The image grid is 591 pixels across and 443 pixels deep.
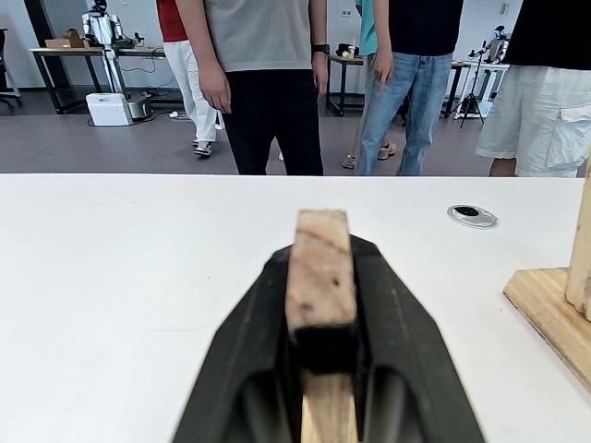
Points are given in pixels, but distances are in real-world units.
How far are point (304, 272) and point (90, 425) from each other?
0.190 m

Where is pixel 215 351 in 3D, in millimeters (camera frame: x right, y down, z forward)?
(-20, 24, 58)

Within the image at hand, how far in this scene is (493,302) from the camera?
0.239m

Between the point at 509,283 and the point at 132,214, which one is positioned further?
the point at 132,214

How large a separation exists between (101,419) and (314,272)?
18.9 cm

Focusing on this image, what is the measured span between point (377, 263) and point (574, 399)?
0.683ft

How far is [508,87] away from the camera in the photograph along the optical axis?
1048 mm

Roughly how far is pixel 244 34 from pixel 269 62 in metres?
0.090

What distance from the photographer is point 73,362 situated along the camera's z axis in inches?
7.64

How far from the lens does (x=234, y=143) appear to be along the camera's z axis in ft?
3.048

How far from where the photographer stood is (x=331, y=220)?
77mm

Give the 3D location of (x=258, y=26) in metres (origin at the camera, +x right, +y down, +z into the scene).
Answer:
(-0.141, -0.571, 0.759)

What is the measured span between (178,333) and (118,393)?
0.050 meters

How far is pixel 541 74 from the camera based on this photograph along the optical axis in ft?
3.004

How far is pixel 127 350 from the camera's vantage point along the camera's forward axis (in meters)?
0.203

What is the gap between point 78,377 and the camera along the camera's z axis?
0.611 ft

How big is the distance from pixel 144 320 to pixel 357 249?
217 millimetres

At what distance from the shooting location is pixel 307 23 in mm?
815

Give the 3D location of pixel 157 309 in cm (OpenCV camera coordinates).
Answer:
(-12.7, 6.1, 23.3)

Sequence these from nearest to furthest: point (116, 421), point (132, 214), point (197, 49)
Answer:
point (116, 421)
point (132, 214)
point (197, 49)

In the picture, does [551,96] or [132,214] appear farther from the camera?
[551,96]

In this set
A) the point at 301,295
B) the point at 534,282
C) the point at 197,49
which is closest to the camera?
the point at 301,295

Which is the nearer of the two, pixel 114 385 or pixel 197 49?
pixel 114 385
